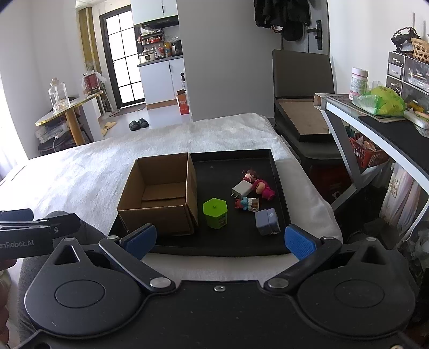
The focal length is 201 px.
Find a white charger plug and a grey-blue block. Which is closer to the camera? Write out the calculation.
White charger plug: pixel (242, 188), depth ≈ 49.2 cm
Grey-blue block: pixel (267, 221), depth ≈ 38.0 cm
Comparison: 38.0 < 49.2
Closer: grey-blue block
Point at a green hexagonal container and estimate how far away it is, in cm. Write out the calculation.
Location: (215, 213)
Endpoints: (213, 198), (218, 229)
Apparent size = sqrt((218 - 213)^2 + (229 - 198)^2) = 31 px
Real size ≈ 6.7 cm
Distance = focal length * real size / apparent size = 201 * 6.7 / 31 = 43.4 cm
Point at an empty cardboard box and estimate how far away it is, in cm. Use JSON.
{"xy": [161, 193], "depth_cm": 51.8}
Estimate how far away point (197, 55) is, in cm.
146.9
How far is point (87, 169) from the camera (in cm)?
70.9
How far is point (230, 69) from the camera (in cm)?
157.3
